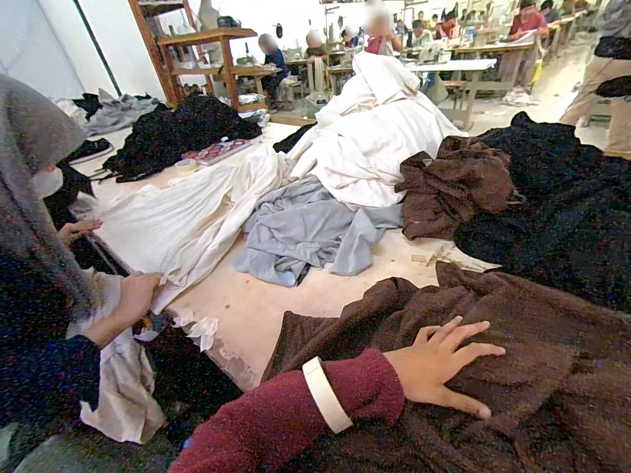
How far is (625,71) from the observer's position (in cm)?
181.5

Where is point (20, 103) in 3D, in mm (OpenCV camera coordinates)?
(-657, -296, 616)

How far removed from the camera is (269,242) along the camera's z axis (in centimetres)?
72.6

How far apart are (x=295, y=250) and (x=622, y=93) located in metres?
2.65

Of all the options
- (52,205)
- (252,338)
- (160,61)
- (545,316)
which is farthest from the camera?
(160,61)

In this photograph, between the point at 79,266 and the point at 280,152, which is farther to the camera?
the point at 280,152

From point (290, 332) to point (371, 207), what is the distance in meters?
0.38

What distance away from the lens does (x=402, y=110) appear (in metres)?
0.81

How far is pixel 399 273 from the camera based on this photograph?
2.090ft

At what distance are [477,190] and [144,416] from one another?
3.243ft

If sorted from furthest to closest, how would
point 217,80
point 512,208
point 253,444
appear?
point 217,80 > point 512,208 > point 253,444

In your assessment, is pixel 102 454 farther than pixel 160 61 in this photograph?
No

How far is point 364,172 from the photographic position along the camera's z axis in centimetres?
74.4

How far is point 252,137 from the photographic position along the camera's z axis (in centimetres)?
150.8

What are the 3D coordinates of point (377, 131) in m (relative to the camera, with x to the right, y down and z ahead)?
(0.172, -0.293, 0.772)

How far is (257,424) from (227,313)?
0.27 metres

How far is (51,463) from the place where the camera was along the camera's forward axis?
0.63 metres

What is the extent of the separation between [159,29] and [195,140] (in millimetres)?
1404

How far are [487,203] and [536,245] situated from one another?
13.5cm

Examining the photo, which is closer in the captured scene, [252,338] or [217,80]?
[252,338]

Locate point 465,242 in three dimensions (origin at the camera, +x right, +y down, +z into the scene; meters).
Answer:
(0.363, 0.015, 0.668)

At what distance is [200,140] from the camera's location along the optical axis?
1.48 meters

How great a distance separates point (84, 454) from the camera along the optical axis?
644 millimetres
